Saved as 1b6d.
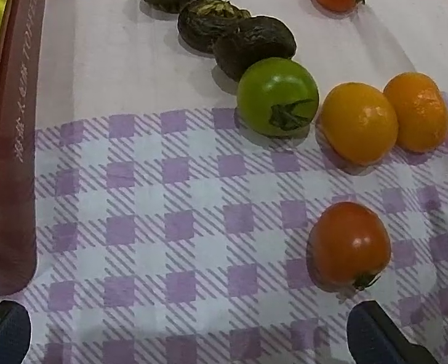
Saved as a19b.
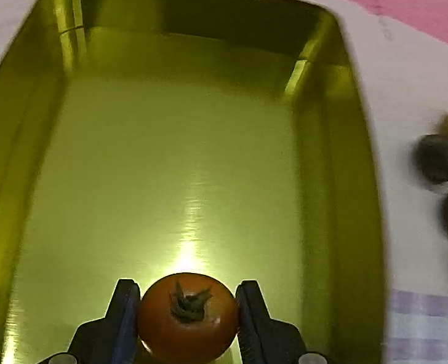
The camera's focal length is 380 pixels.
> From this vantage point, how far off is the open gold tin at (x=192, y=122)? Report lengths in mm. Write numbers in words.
Two hundred twelve millimetres
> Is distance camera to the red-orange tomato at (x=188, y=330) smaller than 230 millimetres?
Yep
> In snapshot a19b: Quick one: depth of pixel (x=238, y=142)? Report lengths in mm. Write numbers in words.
Two hundred eleven millimetres
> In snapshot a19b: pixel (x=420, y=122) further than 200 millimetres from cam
Yep
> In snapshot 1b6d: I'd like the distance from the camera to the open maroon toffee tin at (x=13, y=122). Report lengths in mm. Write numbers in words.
One hundred forty-three millimetres
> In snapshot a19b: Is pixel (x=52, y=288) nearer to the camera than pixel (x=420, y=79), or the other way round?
Pixel (x=52, y=288)
